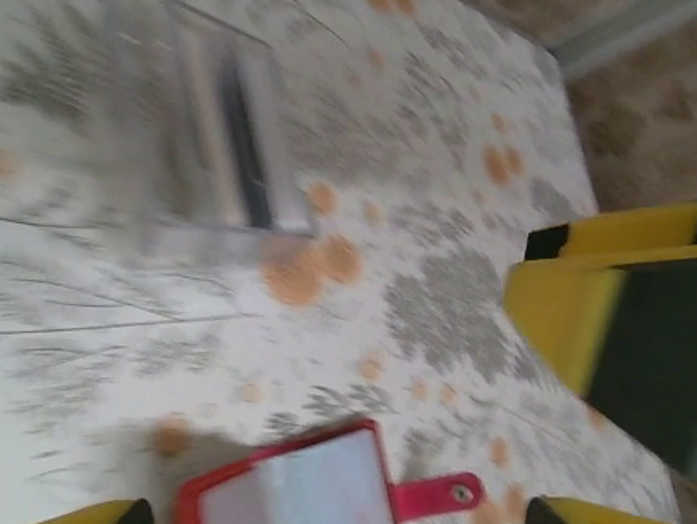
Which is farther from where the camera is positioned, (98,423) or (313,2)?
(313,2)

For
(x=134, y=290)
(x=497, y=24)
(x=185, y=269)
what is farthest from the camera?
(x=497, y=24)

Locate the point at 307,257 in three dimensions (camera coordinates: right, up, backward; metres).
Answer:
(-0.024, 0.002, -0.360)

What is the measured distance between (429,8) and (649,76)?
34.0 cm

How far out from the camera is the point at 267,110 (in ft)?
1.15

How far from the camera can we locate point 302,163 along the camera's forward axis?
15.03 inches

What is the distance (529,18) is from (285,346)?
56.8cm

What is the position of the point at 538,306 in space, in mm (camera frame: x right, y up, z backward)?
(53, -12, -175)

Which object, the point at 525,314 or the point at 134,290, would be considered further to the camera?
the point at 134,290

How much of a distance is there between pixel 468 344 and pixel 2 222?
12.43 inches

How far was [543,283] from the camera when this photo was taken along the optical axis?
17.4 centimetres

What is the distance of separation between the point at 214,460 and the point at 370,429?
0.10 m

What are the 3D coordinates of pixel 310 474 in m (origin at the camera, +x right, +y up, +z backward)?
(-0.019, -0.104, -0.299)

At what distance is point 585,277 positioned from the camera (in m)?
0.16

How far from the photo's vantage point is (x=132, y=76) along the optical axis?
309 mm

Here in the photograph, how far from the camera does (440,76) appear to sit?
53.9 cm

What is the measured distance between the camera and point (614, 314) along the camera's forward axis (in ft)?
0.52

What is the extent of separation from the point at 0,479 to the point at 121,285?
92 millimetres

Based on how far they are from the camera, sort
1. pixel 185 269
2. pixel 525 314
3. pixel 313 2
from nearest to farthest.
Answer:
pixel 525 314
pixel 185 269
pixel 313 2

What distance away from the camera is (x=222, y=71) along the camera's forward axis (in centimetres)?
35.1

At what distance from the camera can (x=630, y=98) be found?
766 millimetres

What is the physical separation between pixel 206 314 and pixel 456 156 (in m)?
0.29

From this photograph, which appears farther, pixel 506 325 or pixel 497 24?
pixel 497 24
